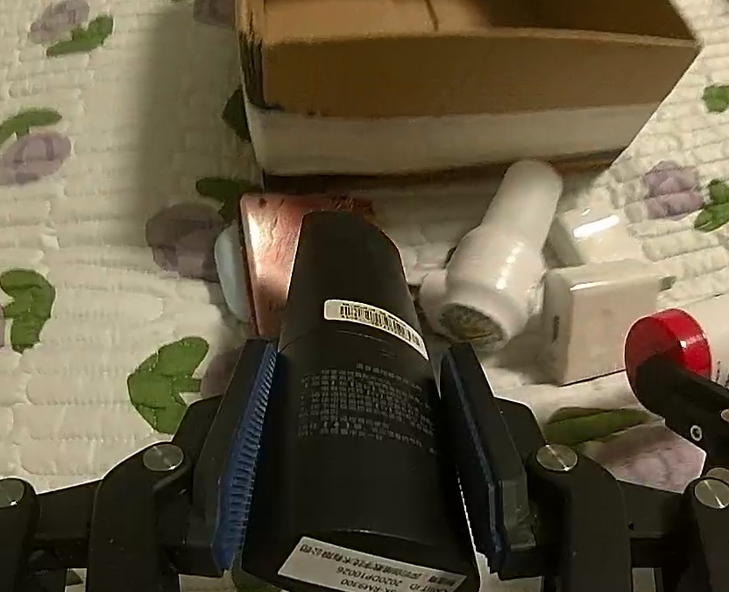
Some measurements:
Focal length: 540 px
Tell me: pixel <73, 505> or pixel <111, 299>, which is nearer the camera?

pixel <73, 505>

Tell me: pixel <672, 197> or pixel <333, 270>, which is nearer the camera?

pixel <333, 270>

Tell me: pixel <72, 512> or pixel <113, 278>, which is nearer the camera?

pixel <72, 512>

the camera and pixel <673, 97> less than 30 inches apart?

yes

